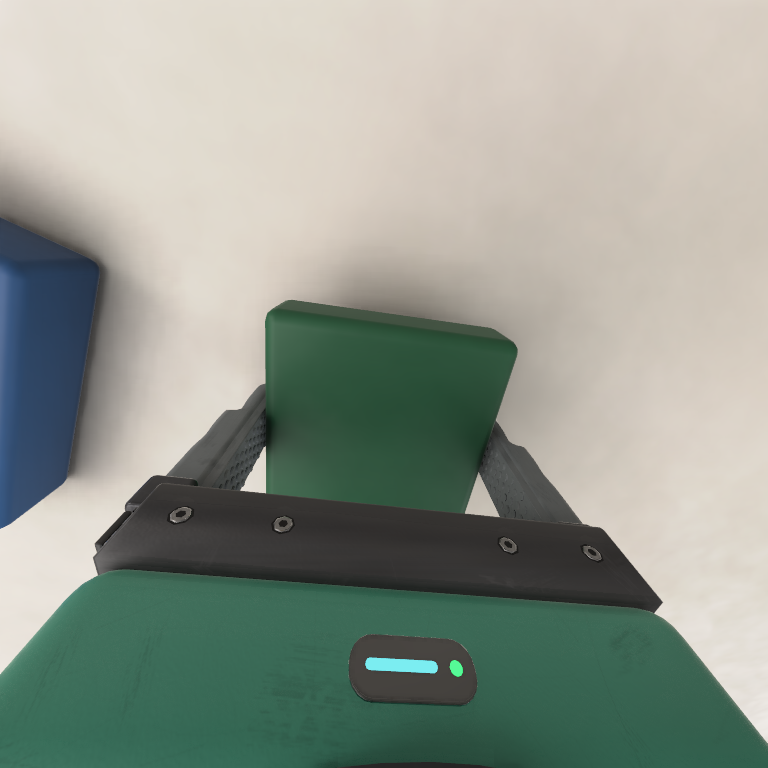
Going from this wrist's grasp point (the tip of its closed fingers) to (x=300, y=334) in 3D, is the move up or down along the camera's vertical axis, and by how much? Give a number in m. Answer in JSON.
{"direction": "up", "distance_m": 0.035}

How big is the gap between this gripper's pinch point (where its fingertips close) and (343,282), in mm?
74

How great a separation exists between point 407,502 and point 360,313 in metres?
0.092

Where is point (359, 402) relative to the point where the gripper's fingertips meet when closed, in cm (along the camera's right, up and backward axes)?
(-0.7, 0.9, 3.6)

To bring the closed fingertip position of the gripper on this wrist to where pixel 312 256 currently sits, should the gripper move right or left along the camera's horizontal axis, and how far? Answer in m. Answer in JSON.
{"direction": "left", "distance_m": 0.034}

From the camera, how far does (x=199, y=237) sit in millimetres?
158

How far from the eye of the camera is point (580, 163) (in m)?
0.150

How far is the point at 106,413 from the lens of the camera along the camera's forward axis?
0.195m

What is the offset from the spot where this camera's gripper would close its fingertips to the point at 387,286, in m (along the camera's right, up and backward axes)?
(0.005, 0.070, -0.006)

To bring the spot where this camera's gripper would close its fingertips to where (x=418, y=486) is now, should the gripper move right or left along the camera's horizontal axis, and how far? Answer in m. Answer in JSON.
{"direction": "right", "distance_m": 0.020}

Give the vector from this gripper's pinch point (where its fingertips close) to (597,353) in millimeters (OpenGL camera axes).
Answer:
(134, 35, -26)

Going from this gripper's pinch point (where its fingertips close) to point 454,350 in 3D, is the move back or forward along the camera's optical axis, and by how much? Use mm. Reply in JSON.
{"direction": "back", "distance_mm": 44}

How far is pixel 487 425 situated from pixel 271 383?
92mm

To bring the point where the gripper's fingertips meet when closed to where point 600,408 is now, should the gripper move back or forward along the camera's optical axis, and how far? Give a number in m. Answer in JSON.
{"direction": "forward", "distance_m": 0.042}

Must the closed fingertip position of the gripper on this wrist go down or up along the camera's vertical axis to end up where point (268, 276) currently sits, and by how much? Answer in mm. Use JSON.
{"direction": "up", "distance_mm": 74}

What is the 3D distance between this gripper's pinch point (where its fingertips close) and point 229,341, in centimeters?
9.7

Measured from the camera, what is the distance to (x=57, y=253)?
144mm

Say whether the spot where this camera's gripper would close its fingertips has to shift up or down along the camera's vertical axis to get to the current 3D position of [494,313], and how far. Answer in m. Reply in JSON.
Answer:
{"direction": "up", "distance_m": 0.057}

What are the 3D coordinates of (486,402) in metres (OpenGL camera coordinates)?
(0.043, -0.008, -0.129)

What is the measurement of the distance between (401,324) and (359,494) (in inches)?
3.23
